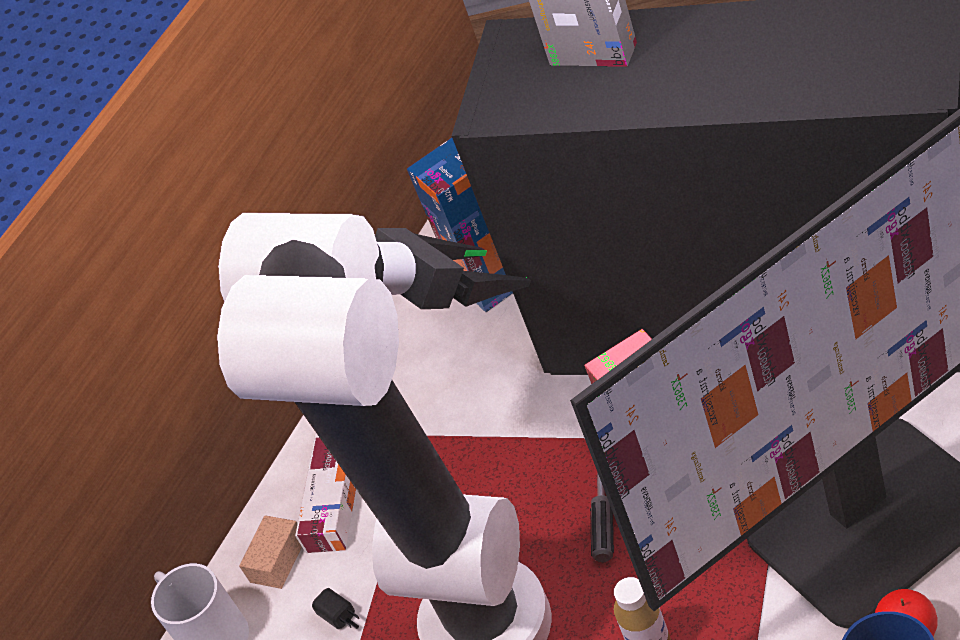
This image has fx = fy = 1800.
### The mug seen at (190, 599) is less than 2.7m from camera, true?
Yes.

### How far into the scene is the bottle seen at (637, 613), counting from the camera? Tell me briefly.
The depth at the bottle seen at (637, 613) is 1.76m.

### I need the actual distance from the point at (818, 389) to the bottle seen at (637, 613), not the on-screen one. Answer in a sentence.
The estimated distance from the bottle seen at (637, 613) to the point at (818, 389) is 0.29m.

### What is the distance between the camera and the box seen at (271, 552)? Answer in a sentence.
The box seen at (271, 552) has a depth from the camera of 2.00m.

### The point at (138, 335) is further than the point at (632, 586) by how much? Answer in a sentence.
Behind the point at (632, 586), at a greater camera distance, sits the point at (138, 335), by 0.28m.

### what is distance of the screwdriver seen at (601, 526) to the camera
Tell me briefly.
The screwdriver seen at (601, 526) sits 1.91m from the camera.

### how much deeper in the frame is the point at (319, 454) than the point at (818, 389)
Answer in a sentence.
How much farther the point at (319, 454) is than the point at (818, 389) from the camera: 0.41m.

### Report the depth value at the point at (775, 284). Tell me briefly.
The depth of the point at (775, 284) is 1.53m.

